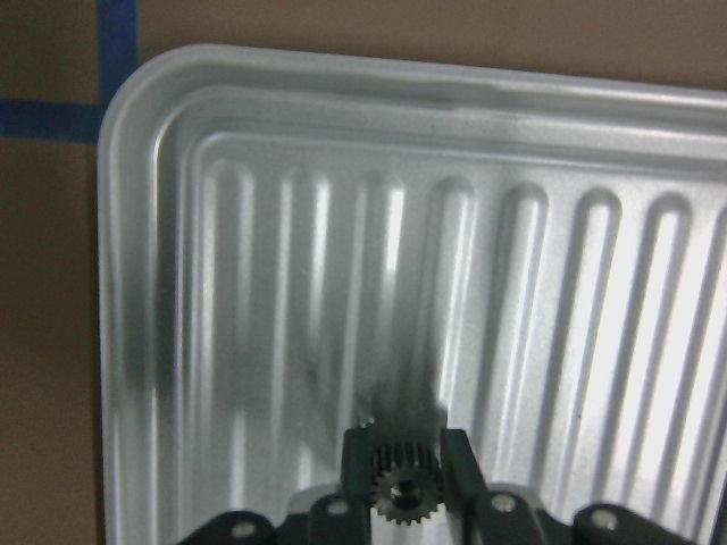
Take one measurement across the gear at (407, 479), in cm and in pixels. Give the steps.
Physical size ≈ 2.1 cm
Opposite edges: (407, 442), (407, 523)
Size in the image = 523 − 442 = 81 px
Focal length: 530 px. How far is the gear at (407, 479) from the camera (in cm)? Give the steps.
Depth = focal length × physical size / size in the image = 530 × 2.1 / 81 = 13.7 cm
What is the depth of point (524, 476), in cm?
16.2
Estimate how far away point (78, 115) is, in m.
0.138
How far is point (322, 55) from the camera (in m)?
0.133
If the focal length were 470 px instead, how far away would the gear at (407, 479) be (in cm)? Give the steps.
Depth = focal length × physical size / size in the image = 470 × 2.1 / 81 = 12.2 cm
